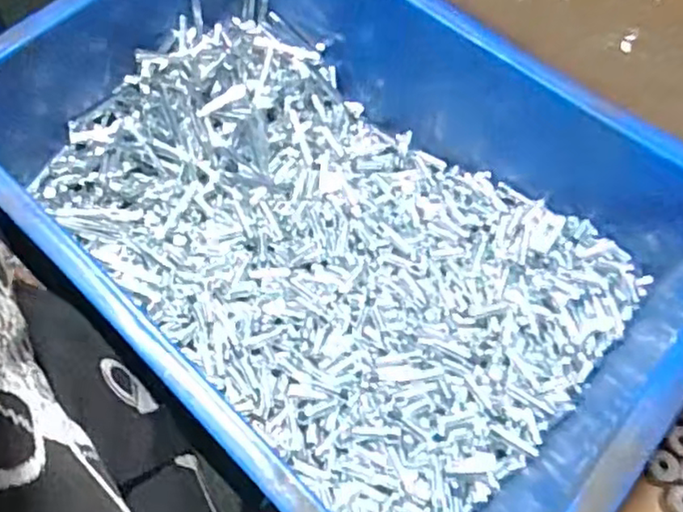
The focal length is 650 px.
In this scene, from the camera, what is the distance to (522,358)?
419 mm

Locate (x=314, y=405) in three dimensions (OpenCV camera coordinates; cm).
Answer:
(-2.0, 9.4, 41.9)

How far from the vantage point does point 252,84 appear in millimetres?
464

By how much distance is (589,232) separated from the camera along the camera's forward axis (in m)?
0.45

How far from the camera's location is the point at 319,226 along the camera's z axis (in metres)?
0.46

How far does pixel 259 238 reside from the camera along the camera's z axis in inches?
17.89

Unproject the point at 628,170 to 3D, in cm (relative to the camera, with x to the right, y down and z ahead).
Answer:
(16.7, -5.2, 42.2)

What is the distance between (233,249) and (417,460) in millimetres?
180

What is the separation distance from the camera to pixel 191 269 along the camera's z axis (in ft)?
1.42

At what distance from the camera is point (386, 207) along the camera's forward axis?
0.48 metres

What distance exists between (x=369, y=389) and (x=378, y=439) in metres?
0.03

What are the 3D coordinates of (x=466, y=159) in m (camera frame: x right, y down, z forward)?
(0.087, -0.071, 0.491)

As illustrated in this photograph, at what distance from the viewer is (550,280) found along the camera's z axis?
0.44 meters

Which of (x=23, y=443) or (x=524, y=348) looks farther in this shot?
(x=524, y=348)

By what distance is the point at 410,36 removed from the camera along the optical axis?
1.480ft

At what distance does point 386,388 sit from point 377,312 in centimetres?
5.0

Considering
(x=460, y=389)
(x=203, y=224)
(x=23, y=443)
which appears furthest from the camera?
(x=203, y=224)

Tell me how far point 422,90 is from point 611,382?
22.5cm

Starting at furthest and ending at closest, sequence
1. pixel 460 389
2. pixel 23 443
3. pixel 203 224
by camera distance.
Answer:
pixel 203 224 → pixel 460 389 → pixel 23 443

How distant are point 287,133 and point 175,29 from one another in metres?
0.12

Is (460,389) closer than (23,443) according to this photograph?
No

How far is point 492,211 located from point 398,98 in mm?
111

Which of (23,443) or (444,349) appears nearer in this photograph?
(23,443)
